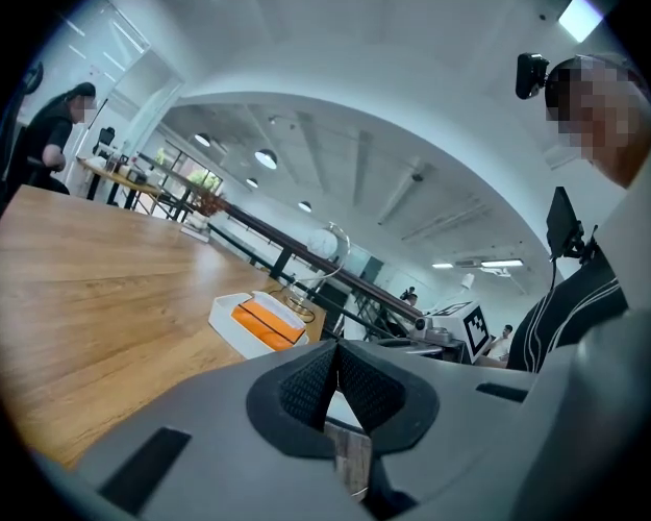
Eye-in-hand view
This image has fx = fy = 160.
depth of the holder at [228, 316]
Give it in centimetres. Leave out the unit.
29.1
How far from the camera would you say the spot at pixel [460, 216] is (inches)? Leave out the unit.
115.9
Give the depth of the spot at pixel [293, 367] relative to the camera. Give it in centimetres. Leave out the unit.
7.0
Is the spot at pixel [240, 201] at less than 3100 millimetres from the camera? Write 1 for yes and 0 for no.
0
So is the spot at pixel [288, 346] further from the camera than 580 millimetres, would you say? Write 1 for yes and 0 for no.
0
